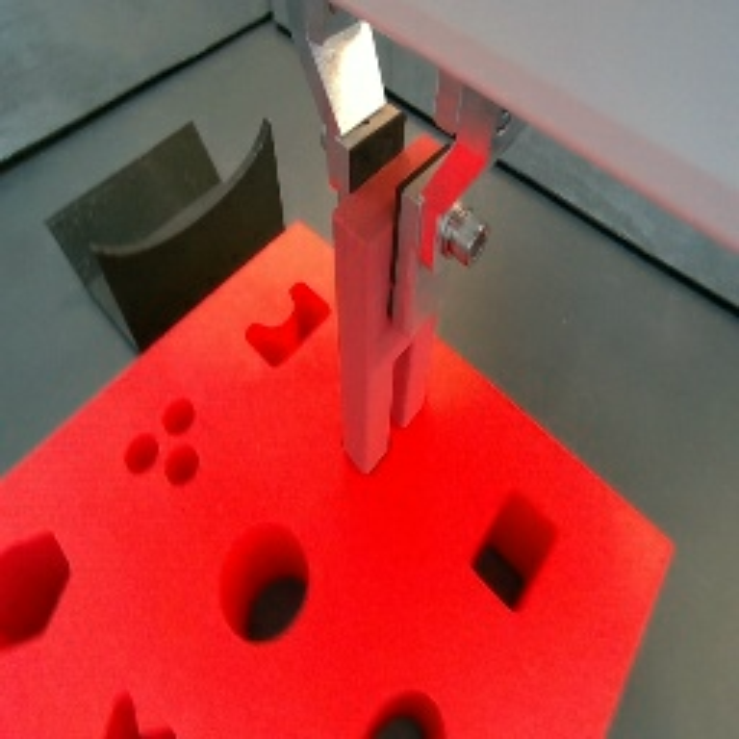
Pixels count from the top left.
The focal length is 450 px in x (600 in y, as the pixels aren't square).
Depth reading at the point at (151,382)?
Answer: 8.7 in
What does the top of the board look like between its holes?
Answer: Smooth and plain
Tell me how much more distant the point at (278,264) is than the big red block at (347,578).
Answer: 3.1 in
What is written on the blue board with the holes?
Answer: The board with holes is red, with no visible writing.
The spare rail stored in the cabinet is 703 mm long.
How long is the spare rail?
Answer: The spare rail is 703 mm long.
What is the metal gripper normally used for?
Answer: Grasping and holding objects
